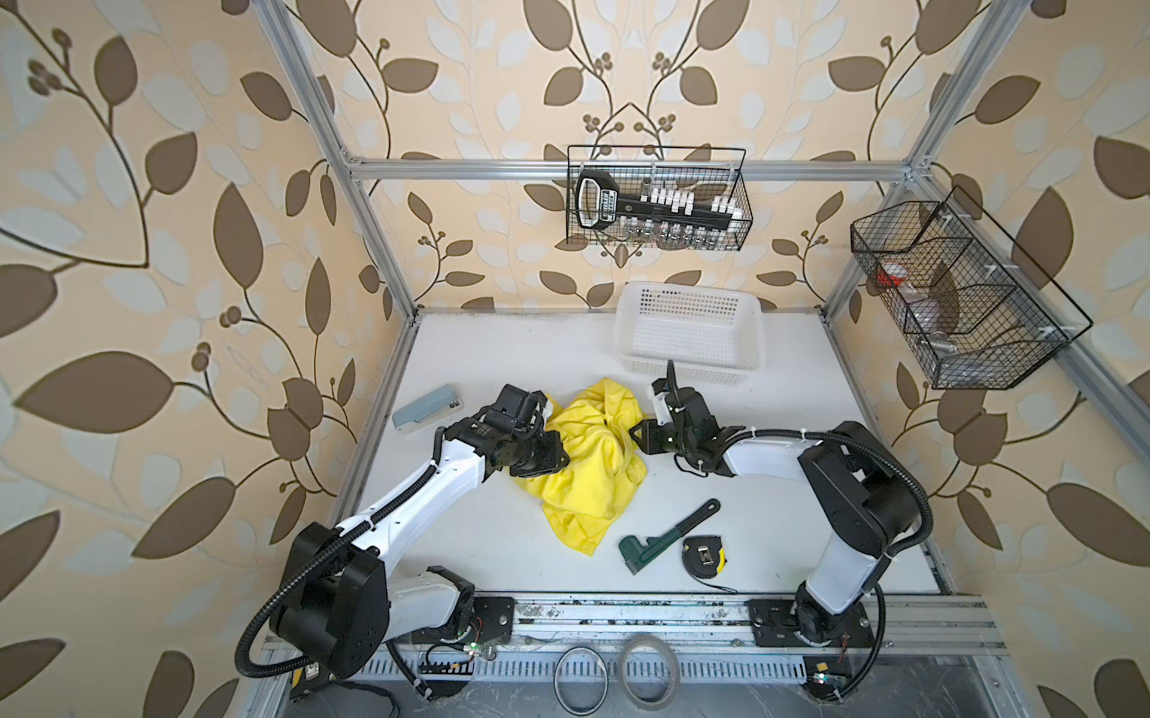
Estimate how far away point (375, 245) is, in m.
1.07
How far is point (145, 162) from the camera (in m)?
0.54
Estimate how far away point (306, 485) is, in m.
0.85
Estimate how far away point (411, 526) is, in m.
0.47
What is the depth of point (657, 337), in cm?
117.0
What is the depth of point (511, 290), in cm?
121.6
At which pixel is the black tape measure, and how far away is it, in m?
(697, 550), 0.803 m
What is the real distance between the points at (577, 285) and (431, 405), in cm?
49.0
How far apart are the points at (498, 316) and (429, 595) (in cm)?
77.6
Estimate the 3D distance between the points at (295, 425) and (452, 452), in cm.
45.4
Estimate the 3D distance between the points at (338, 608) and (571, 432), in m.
0.50
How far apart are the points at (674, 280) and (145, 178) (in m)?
1.00
